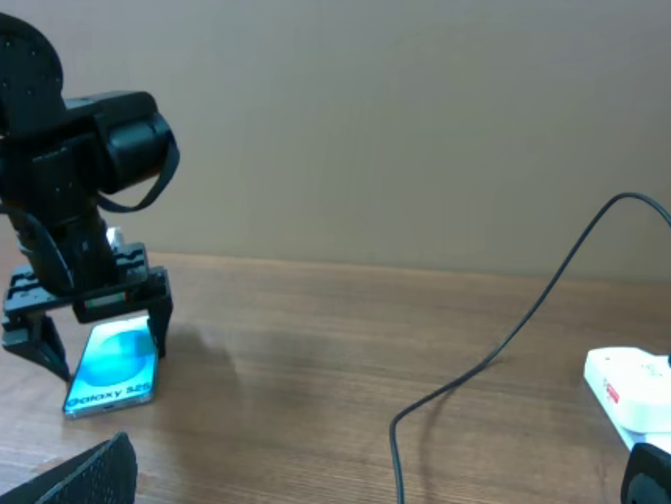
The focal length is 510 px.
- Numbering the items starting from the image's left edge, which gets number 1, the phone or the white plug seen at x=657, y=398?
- The phone
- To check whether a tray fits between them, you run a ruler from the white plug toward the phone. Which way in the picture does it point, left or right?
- Left
